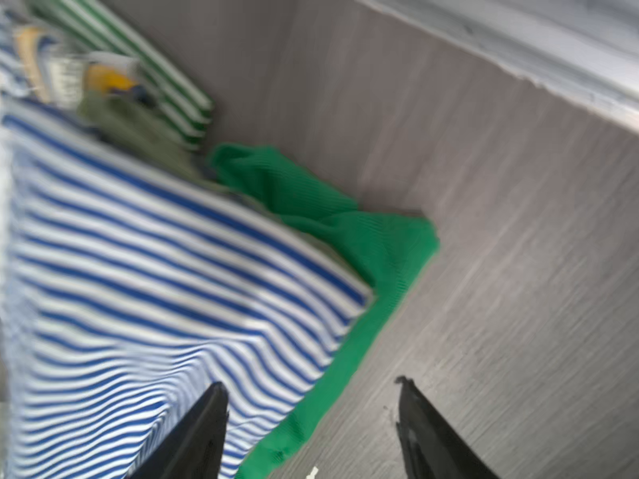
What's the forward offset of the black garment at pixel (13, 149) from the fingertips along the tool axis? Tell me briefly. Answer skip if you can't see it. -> skip
Find a folded blue-and-white striped garment. Give the pixel, then the depth in centimetres. Answer skip if you can't see it. -> (155, 269), 11.7 centimetres
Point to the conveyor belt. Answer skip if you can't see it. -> skip
